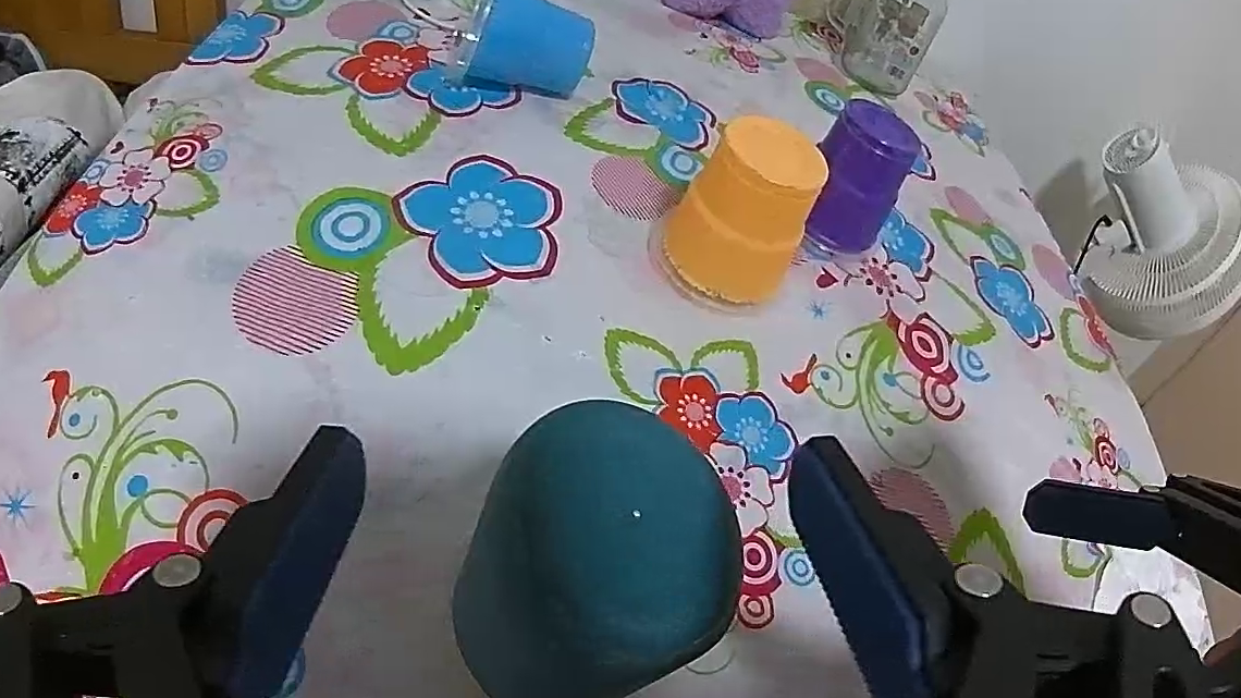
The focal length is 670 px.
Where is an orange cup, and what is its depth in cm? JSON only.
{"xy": [744, 212], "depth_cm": 29.5}
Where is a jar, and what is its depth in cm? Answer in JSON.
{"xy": [901, 3], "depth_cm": 52.8}
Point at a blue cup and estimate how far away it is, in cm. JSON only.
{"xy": [527, 37], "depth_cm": 38.8}
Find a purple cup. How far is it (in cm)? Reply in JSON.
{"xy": [860, 179], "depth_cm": 35.3}
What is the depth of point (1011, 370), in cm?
35.2
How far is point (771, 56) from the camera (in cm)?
57.5
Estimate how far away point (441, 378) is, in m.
0.266
